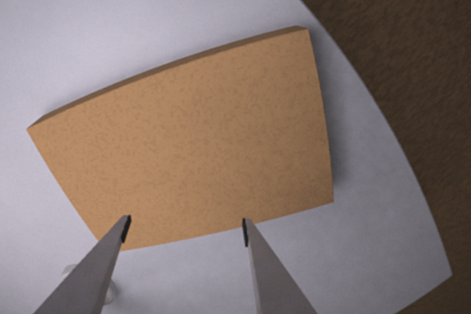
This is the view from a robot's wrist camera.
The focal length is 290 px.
Q: Along the approach direction, how far must the gripper still advance to reach the box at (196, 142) in millimeters? Leave out the unit.
A: 78
Q: How far from the tips of my gripper is the surface at (110, 195) in millimeters? Leave out the unit.
A: 122
Q: Is the box left or right of the gripper, and by how much in millimeters? Leave out the unit. Use signs: + is right.
A: 4
Q: What offset, measured in the gripper's frame, separates the fingertips from the surface at (121, 14) in millimeters? Leave out the unit. Count right and up and forward as positive.
A: (-60, 124, 108)
Q: Looking through the gripper camera, what's the vertical distance between the gripper's aim line and the box in millimeters? Leave out the unit. Count up as positive.
A: 18
